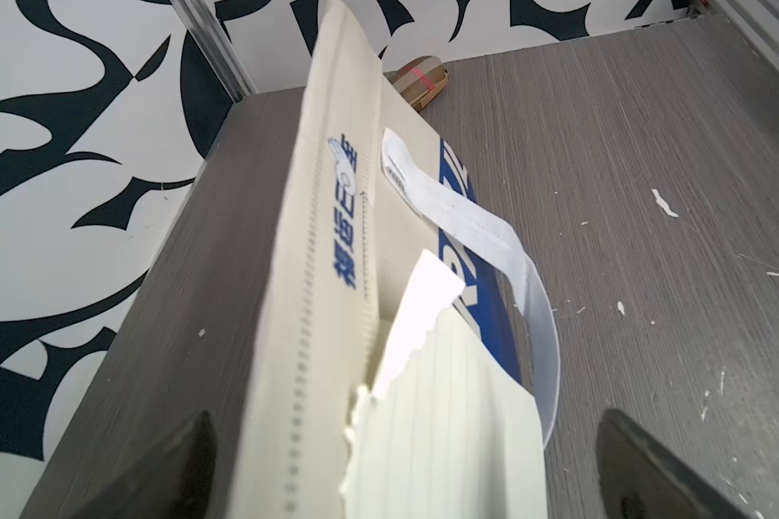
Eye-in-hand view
Using the camera on the wrist, should the hand be nudged up or down to point right at the white ribbon handle @ x=440, y=208?
up
What forward distance along the gripper's pointing direction separates the fingertips from the white ribbon handle @ x=440, y=208 (millimetres)? Number only.
82
Is the white ribbon handle @ x=440, y=208 left or right of the robot hand?
right
